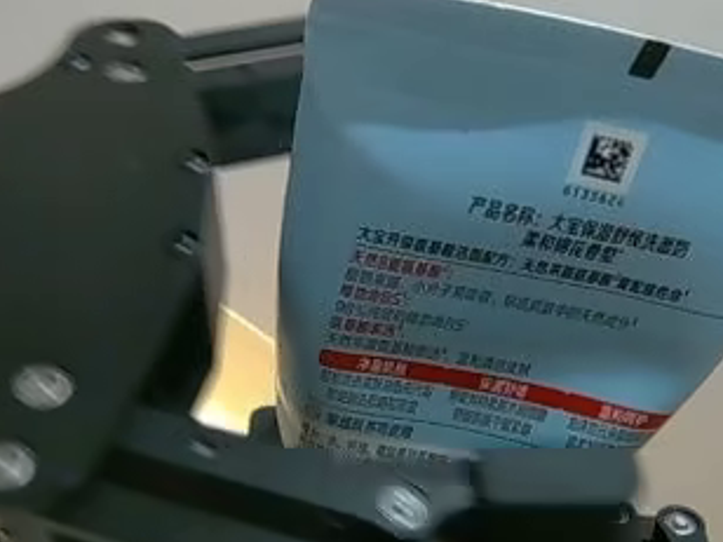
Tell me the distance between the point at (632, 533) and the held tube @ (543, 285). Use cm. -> ~5.1 centimeters
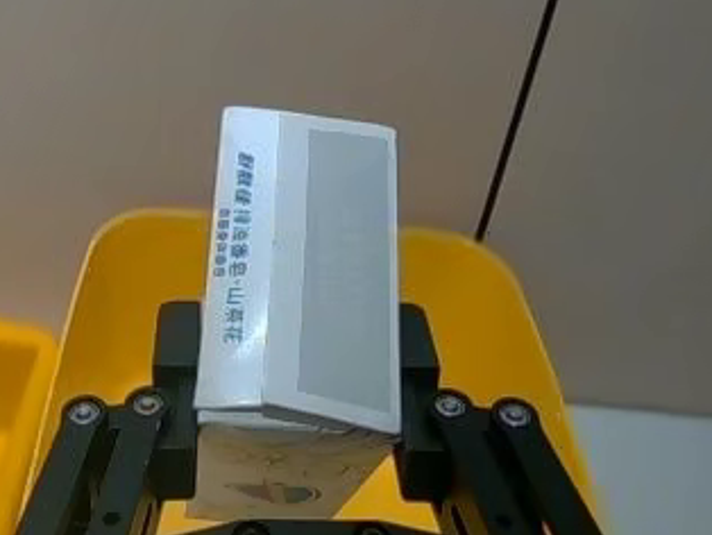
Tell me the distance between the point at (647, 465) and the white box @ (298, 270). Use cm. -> ~42.5 centimeters
